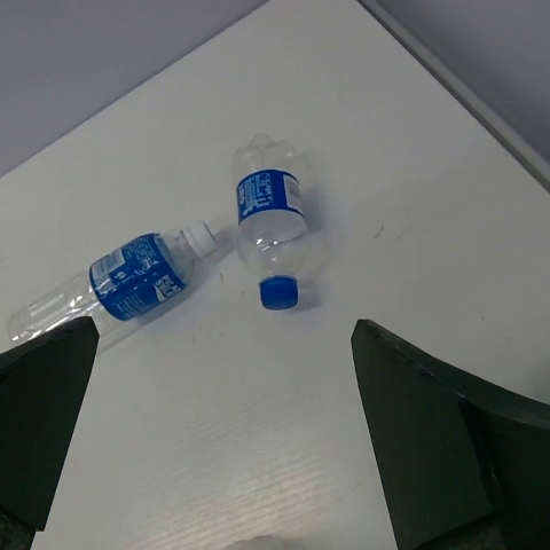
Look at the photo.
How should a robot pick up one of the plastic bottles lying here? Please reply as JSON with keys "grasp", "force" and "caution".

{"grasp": "close the fingers across the sides of the body, around the label", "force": "gentle", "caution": "thin plastic can crumple and the bottle may roll"}

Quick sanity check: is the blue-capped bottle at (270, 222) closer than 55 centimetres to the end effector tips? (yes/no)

Yes

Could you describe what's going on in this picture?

Two clear plastic bottles with blue labels are lying on their sides on a white surface. Two dark gripper fingers reach in from the left and right edges of the view. Nothing is being held between them.

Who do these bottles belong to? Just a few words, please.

Can't tell from the photo.

